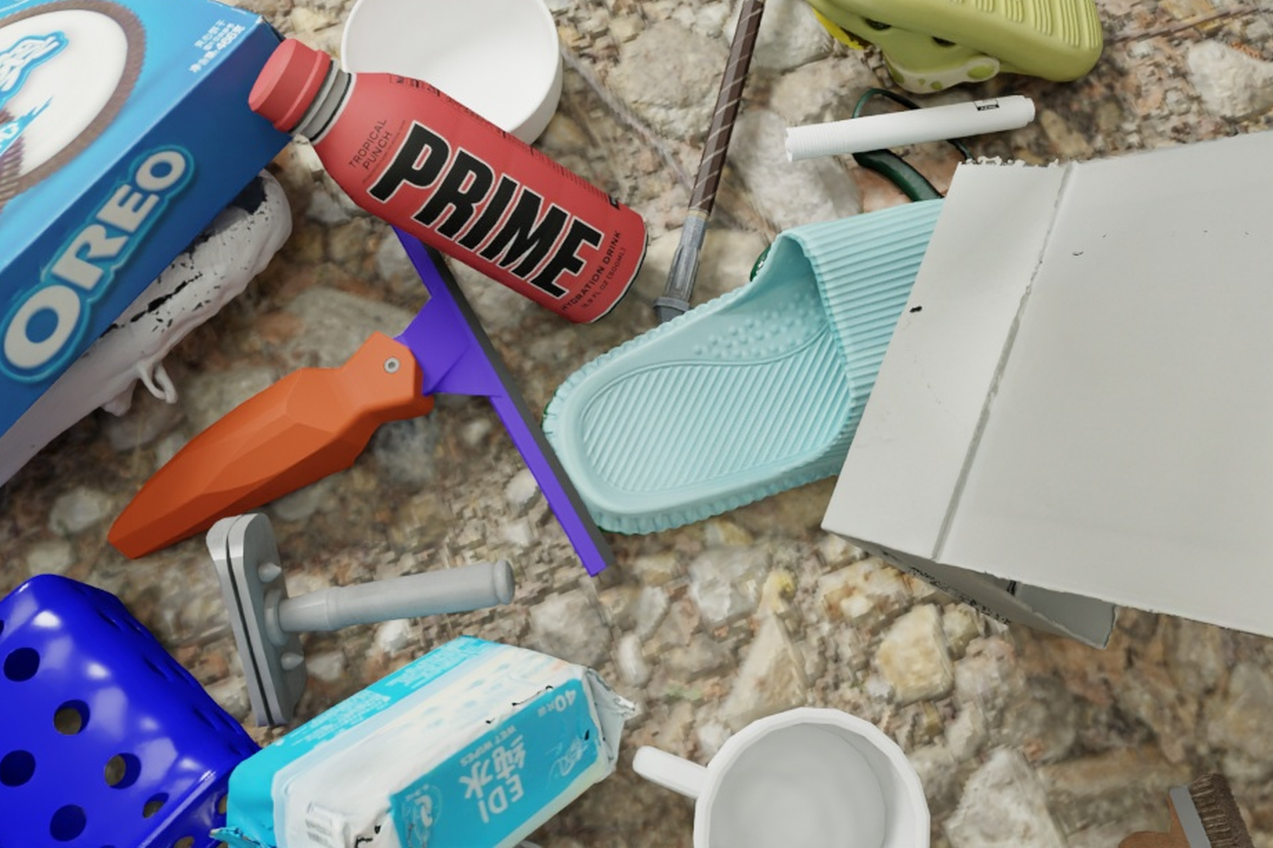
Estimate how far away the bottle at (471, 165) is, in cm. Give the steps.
Edges: (260, 72), (635, 278)
Real size parallel to the image plane ≈ 19.0 cm
Apparent size = √((635 − 260)² + (278 − 72)²) = 428 px
Focal length ≈ 1270 px
Depth = focal length × real size / apparent size = 1270 × 19.0 / 428 = 56.4 cm
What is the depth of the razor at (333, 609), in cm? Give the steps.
Edges: (222, 597), (513, 597)
Real size parallel to the image plane ≈ 12.5 cm
Apparent size = 513 − 222 = 291 px
Depth = focal length × real size / apparent size = 1270 × 12.5 / 291 = 54.6 cm
